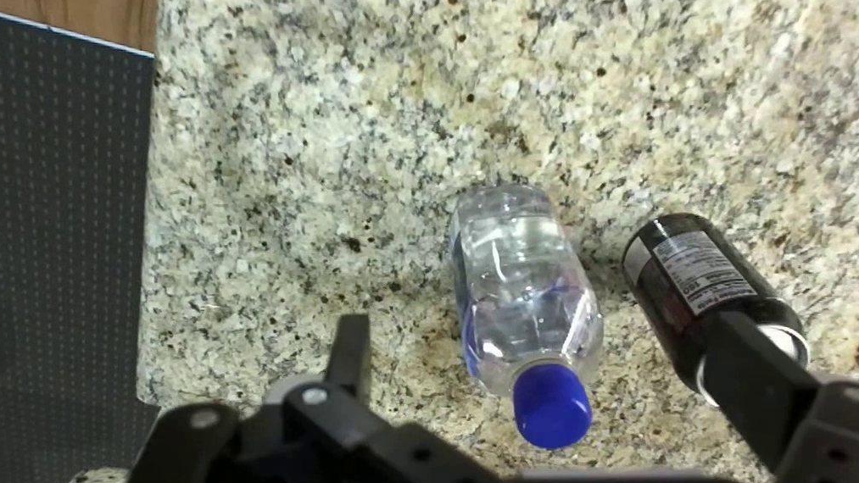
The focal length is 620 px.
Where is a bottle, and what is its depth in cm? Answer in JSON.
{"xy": [527, 301], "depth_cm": 26.6}
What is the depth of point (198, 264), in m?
0.41
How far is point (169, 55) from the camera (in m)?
0.35
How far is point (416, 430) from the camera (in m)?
0.10
